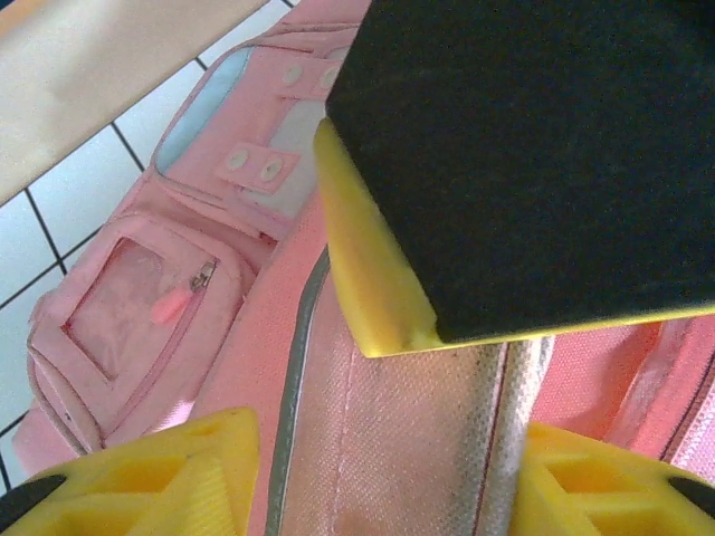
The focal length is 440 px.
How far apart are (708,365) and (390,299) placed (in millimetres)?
99

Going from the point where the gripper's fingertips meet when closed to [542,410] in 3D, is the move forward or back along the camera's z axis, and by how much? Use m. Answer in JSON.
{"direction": "forward", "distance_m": 0.037}

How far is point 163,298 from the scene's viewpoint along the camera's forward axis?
0.235m

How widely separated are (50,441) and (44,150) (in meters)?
0.267

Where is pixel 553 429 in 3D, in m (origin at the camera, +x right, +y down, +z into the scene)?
(0.037, 0.029, 0.081)

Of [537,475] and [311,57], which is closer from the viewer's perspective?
[537,475]

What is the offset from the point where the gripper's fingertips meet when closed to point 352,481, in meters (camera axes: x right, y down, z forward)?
(-0.002, 0.006, -0.011)

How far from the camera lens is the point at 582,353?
5.07 inches

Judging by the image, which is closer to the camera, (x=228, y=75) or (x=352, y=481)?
(x=352, y=481)

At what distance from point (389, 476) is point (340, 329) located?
0.028m

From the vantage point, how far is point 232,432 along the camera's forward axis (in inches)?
3.08

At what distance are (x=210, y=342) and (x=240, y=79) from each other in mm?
177

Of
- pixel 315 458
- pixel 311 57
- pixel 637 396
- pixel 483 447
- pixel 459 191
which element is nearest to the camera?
pixel 459 191

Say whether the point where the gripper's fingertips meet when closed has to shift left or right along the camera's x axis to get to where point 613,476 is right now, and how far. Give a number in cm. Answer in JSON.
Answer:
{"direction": "right", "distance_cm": 3.9}

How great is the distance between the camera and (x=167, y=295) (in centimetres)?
23.4

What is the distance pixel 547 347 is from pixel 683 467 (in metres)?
0.069

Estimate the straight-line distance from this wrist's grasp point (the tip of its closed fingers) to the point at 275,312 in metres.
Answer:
0.083

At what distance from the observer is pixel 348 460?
0.084 meters

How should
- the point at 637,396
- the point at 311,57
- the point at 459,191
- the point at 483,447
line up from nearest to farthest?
the point at 459,191 → the point at 483,447 → the point at 637,396 → the point at 311,57

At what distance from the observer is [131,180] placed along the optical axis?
1.241 feet

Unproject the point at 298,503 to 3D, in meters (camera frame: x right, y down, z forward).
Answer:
(-0.012, 0.048, 0.090)

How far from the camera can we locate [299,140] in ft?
0.734

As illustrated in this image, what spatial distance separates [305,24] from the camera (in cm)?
30.3

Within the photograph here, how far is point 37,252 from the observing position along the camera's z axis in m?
0.374

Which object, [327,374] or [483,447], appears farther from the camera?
[327,374]

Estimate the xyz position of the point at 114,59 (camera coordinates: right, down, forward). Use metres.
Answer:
(-0.207, -0.182, 0.376)
